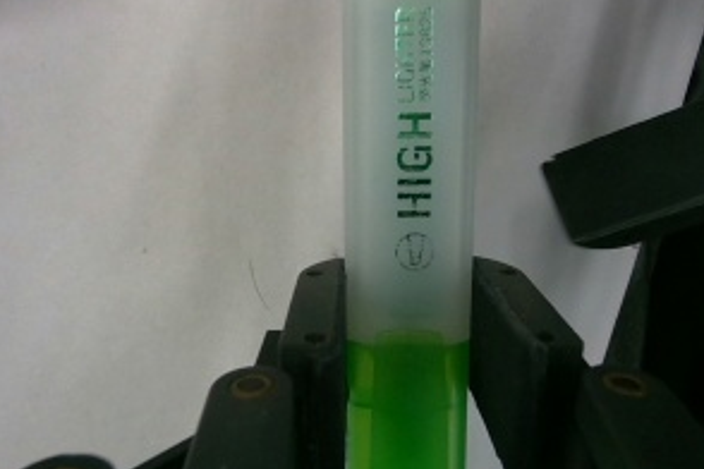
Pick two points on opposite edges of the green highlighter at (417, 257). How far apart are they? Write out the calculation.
Physical size ~ 2.0 cm
Edges: (346, 257), (470, 257)
Size in the image = 470 - 346 = 124 px
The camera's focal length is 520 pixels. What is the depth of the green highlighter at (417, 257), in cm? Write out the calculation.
Distance from the camera = focal length * physical size / size in the image = 520 * 2.0 / 124 = 8.4 cm
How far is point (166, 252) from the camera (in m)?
0.144
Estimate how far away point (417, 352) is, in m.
0.082
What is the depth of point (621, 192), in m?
0.107
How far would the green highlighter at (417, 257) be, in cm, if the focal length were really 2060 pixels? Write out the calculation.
Distance from the camera = focal length * physical size / size in the image = 2060 * 2.0 / 124 = 33.2 cm
